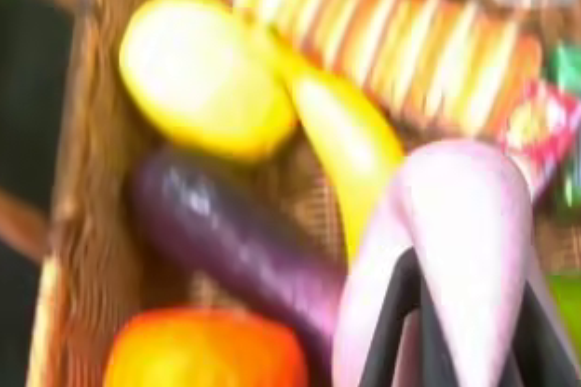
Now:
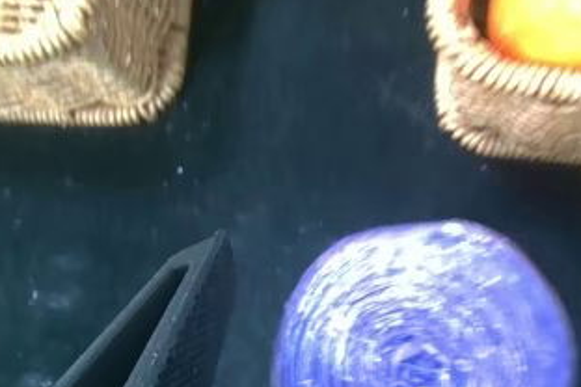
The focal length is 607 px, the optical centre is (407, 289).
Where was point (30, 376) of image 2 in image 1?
out of view
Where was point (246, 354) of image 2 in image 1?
out of view
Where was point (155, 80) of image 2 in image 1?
out of view
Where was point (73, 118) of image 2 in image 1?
out of view
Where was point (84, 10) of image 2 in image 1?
out of view
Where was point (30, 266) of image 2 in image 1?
out of view
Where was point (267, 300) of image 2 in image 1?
out of view
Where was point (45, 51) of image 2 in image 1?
out of view
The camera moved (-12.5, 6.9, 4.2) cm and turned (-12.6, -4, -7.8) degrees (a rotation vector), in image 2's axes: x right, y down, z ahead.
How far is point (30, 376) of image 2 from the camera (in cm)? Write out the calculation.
Match in image 1: out of view, so can't triangulate
Depth by eye ≈ 24.3 cm
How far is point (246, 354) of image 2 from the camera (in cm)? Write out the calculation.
Match in image 1: out of view, so can't triangulate
Depth by eye ≈ 23.7 cm
